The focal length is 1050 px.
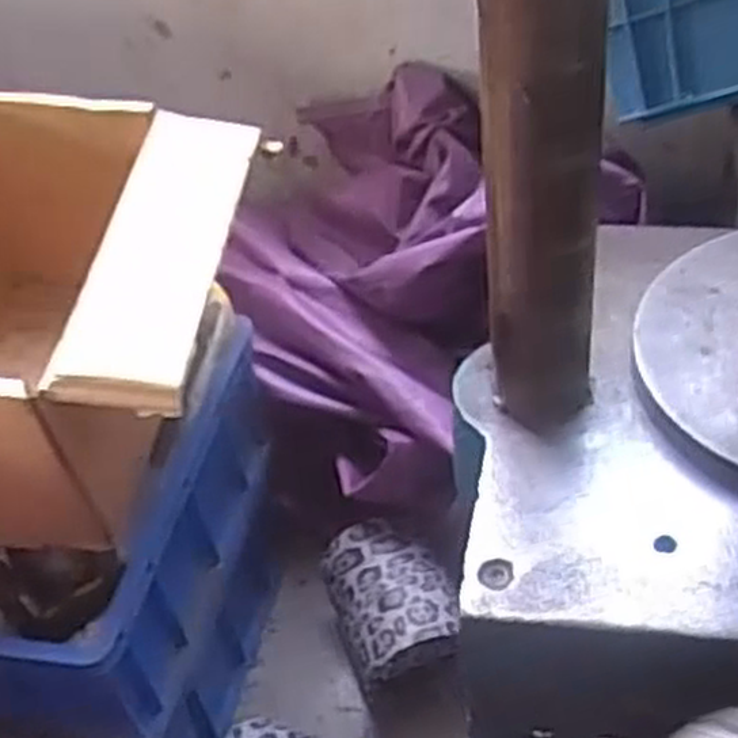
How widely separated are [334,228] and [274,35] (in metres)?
0.215

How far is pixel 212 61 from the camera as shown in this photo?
4.179 ft

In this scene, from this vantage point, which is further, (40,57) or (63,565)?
(40,57)

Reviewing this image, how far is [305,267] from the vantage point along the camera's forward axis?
1135mm

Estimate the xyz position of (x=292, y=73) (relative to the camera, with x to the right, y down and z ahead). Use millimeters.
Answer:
(-82, -325, 1256)

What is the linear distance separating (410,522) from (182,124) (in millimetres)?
454

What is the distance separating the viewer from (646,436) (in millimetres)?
678

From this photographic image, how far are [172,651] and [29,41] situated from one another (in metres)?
0.761

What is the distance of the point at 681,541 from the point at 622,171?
468 millimetres

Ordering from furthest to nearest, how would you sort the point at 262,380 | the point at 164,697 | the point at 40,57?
the point at 40,57 → the point at 262,380 → the point at 164,697

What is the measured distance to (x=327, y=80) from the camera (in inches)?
49.26

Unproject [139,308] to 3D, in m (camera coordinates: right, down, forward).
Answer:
(-0.160, -0.039, 0.774)

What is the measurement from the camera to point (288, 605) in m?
1.163

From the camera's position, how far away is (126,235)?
32.31 inches

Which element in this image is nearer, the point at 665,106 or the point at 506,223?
the point at 506,223

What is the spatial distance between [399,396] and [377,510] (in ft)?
0.554

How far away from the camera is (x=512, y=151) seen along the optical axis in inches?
22.51

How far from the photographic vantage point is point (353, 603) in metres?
1.012

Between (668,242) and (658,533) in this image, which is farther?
(668,242)

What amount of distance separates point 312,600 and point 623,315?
57.3 cm

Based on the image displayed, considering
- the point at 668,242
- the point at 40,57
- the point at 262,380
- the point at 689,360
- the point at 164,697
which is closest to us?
the point at 689,360

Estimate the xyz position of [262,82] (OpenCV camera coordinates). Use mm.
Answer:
(-116, -318, 1269)

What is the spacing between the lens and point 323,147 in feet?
4.332
